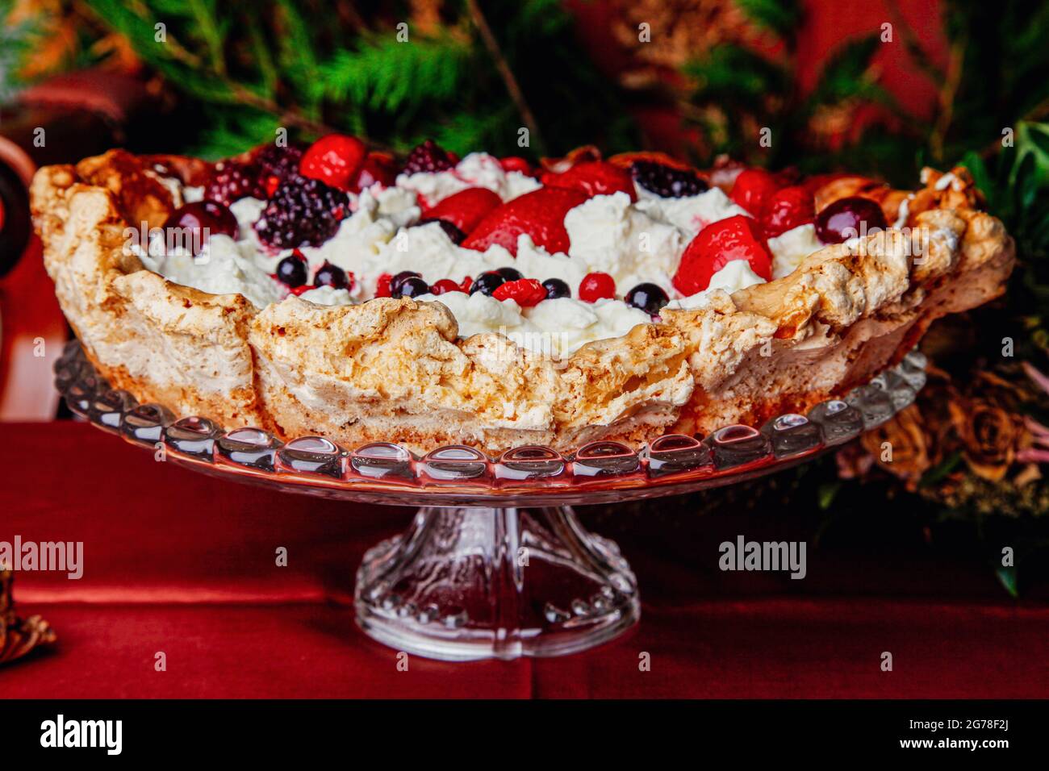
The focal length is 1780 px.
[request] How far is the cherry at (849, 219) away from the strawberry at (528, 222)?
[reply] Just about 4.2 inches.
[request] Quick one: depth of the blackberry at (301, 213)?
[reply] I'd say 23.6 inches.
[request] distance camera the pavlova cake at (502, 289)
[reply] It's about 21.3 inches away.
[request] From where this photo was taken, how far away is the cherry at (849, 219)?
[reply] Close to 23.4 inches.
[request] Is it the case that the strawberry at (528, 222) is closer to the camera than the baked meringue crust at (486, 370)? Answer yes or no.
[reply] No
[request] Find the distance between the surface at (518, 571) and the camera.
[reply] Roughly 24.1 inches from the viewpoint.
[request] What depth would a depth sensor at the camera report for the surface at (418, 572)?
[reply] 24.4 inches from the camera.
